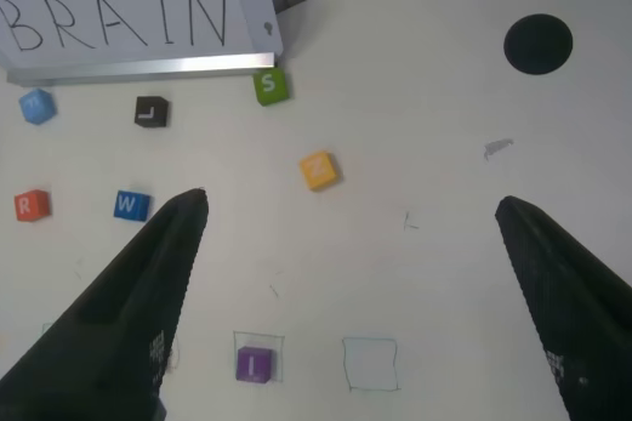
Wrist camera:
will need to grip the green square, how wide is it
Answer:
Side to side, the width of the green square is about 3.2cm.
